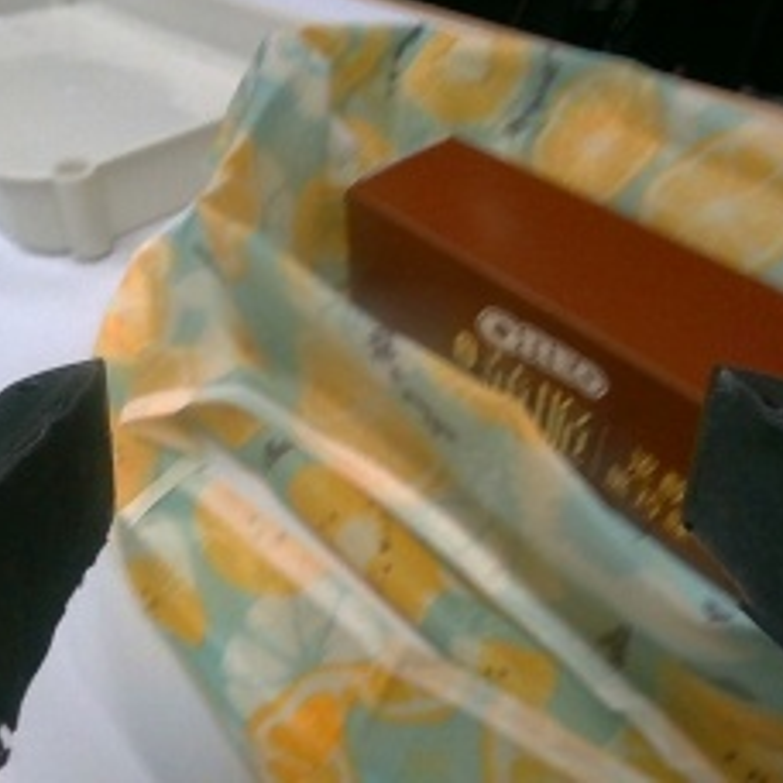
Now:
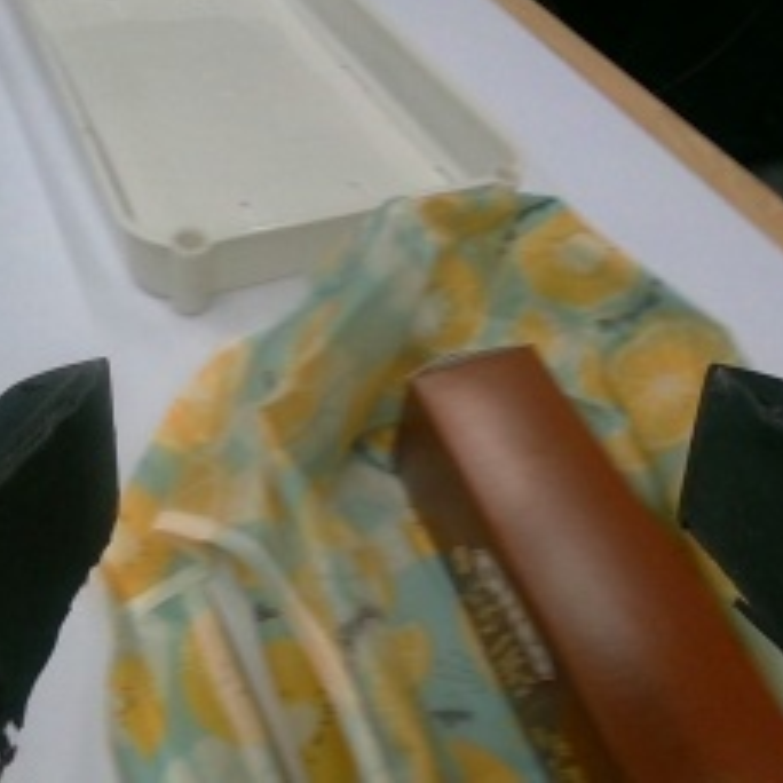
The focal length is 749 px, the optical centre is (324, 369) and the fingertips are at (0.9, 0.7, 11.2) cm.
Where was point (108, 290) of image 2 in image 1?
out of view
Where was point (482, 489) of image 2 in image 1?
[462, 246]
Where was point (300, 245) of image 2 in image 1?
[181, 169]
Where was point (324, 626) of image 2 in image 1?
[347, 444]
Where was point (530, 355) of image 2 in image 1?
[455, 145]
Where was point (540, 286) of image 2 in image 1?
[440, 111]
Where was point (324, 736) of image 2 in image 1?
[391, 539]
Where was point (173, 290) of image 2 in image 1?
[70, 236]
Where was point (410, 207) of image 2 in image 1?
[289, 32]
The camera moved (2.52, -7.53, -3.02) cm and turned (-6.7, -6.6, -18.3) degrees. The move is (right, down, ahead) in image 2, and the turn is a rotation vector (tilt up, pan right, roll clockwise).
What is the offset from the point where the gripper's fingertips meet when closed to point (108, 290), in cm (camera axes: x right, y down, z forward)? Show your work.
In image 1: out of view, so can't triangulate
Depth by eye ~ 33.0 cm
Right of the camera = (x - centre x) * depth / focal length = (108 - 324) * 33.0 / 749 = -9.5 cm
Down from the camera = (y - centre y) * depth / focal length = (290 - 369) * 33.0 / 749 = -3.5 cm
From the fingertips = (right, down, depth) - fingertips = (-9.5, -3.5, 33.0) - (0.9, 0.7, 11.2) = (-10.4, -4.2, 21.8) cm
Between the fingers? no
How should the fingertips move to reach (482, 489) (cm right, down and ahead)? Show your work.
In image 1: (462, 246)
Lens distortion: small
Without the rotation = (462, 246) rotated by (6.7, 6.6, 18.3) degrees = (605, 217)
Disparity in y = 217 - 489 = -272 px
Pixels from centre = 217 - 369 = -152 px
Depth = (focal length * move down - pixels from centre * move ahead) / disparity = (749 * (-7.53) - (-152) * (-3.02)) / (-272) = (-5639.97 - 459.04) / (-272) = -6099.01 / (-272) = 22.4 cm
Right of the camera = (x - centre x) * depth / focal length = (482 - 324) * 22.4 / 749 = 4.7 cm
Down from the camera = (y - centre y) * depth / focal length = (489 - 369) * 22.4 / 749 = 3.6 cm
From the fingertips = (right, down, depth) - fingertips = (4.7, 3.6, 22.4) - (0.9, 0.7, 11.2) = (3.8, 2.9, 11.2) cm
Between the fingers? no
